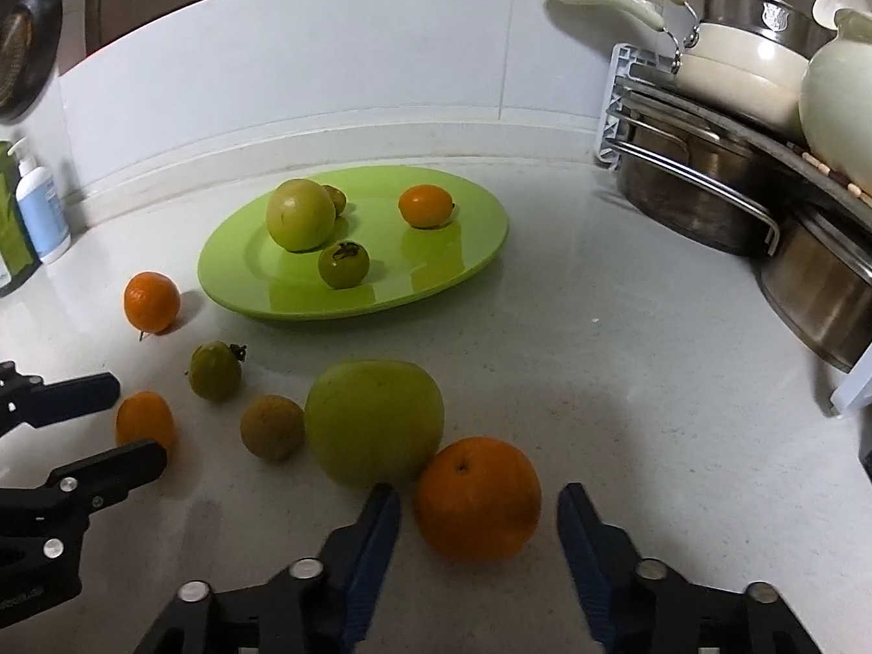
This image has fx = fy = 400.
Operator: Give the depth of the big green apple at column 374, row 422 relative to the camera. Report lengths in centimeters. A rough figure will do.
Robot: 12
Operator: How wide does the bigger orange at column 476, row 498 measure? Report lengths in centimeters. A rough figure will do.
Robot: 4
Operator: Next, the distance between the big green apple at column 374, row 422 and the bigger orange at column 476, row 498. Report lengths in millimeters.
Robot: 38
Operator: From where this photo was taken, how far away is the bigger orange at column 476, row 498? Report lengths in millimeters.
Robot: 112
